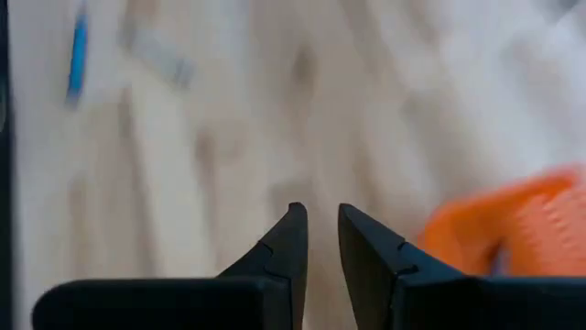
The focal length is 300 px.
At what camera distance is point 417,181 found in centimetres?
24.5

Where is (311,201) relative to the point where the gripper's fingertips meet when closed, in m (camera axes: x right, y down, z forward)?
(0.000, 0.010, 0.127)

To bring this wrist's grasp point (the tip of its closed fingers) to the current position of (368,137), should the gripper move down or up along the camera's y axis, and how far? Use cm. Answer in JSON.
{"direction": "up", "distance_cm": 4.1}

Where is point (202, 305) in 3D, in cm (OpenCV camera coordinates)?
(-1.1, 1.6, 3.4)

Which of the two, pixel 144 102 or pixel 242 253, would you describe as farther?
pixel 144 102

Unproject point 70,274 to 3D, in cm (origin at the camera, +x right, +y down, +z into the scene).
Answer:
(-16.6, 7.9, 21.2)

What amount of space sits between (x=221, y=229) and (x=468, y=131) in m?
0.226

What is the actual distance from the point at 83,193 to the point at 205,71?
0.465 ft

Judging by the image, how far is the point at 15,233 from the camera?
21.9 centimetres

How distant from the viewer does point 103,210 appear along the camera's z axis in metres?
0.227

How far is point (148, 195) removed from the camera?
232 millimetres

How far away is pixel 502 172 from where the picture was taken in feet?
0.822

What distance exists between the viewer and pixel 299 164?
24.5 cm

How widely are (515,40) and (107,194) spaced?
40.1cm

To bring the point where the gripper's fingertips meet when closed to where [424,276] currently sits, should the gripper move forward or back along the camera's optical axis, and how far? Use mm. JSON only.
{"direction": "back", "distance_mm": 51}

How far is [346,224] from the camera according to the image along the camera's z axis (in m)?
0.090

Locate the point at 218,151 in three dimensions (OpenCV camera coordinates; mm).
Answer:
(-66, -11, 245)

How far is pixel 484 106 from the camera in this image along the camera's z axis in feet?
0.884

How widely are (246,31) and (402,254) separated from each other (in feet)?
0.891

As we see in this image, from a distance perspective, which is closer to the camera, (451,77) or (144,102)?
(144,102)

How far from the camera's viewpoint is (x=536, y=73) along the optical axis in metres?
0.283

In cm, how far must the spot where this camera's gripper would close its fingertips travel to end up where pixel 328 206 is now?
12.8

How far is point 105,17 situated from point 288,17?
175 mm

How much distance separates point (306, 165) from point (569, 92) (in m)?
0.262
